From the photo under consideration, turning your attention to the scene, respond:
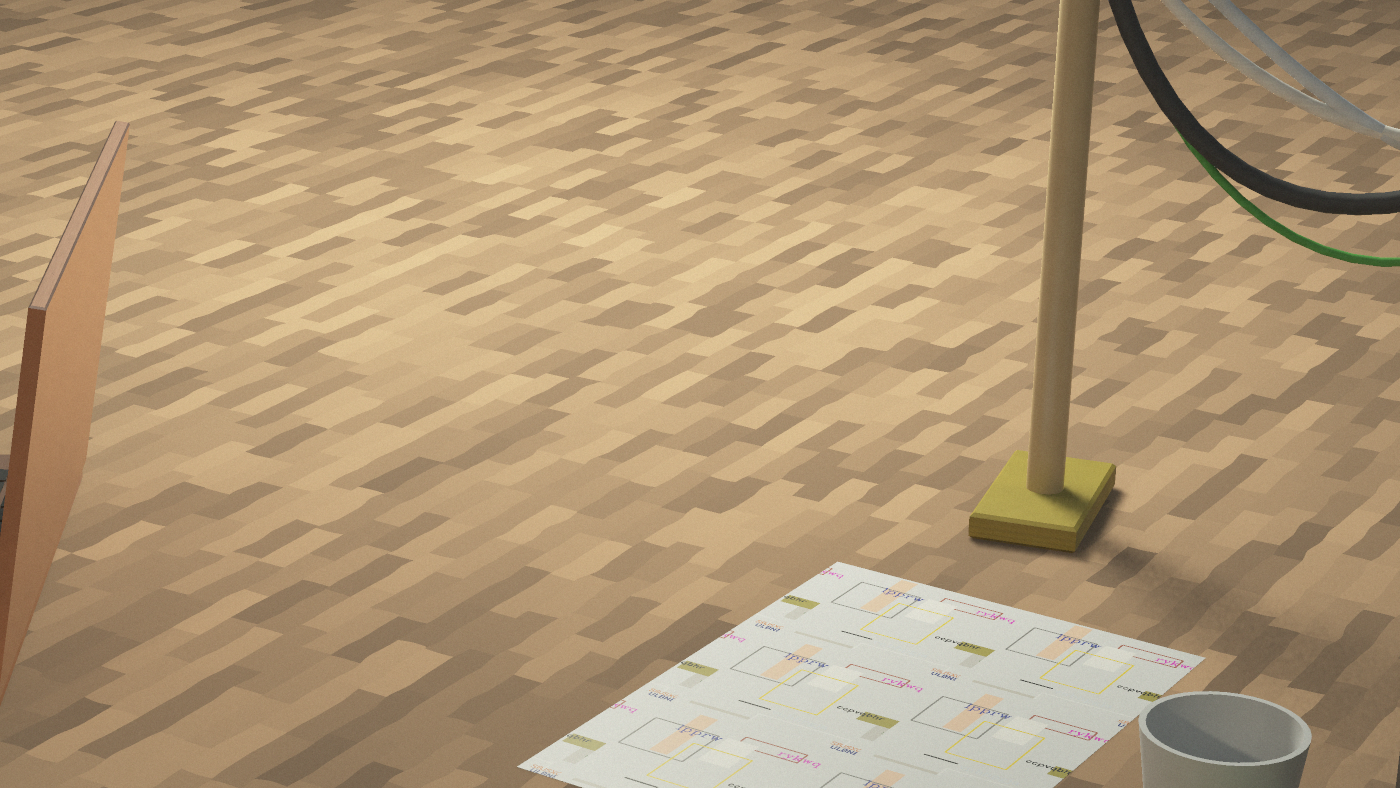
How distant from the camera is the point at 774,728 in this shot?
1.506 m

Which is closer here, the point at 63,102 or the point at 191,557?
the point at 191,557

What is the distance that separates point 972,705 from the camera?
5.041 feet

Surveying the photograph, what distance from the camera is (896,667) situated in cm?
157.5

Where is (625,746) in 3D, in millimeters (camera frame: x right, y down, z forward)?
(-34, 163, 1483)

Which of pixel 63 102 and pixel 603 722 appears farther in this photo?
pixel 63 102

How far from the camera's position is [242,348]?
1.993 metres

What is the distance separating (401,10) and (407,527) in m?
1.223

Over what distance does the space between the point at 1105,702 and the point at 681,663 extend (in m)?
0.206

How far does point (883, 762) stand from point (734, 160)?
1023 millimetres

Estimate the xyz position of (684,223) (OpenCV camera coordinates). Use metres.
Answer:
(-0.011, -0.121, 2.277)

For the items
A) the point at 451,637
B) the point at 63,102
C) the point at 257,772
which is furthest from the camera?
the point at 63,102

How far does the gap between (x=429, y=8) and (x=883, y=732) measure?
4.931 ft

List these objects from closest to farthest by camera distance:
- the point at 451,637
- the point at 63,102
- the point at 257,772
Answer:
the point at 257,772 → the point at 451,637 → the point at 63,102

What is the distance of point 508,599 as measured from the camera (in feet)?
5.378

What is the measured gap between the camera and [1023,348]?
6.694 feet

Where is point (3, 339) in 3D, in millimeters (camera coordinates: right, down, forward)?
(-432, -34, 1995)

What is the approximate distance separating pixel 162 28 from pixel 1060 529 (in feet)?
4.292

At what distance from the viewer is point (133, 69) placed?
264.2cm

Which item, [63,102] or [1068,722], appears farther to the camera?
[63,102]

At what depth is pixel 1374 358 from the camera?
2.043 meters

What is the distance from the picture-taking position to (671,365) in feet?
6.523

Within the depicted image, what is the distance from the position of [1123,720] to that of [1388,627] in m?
0.192
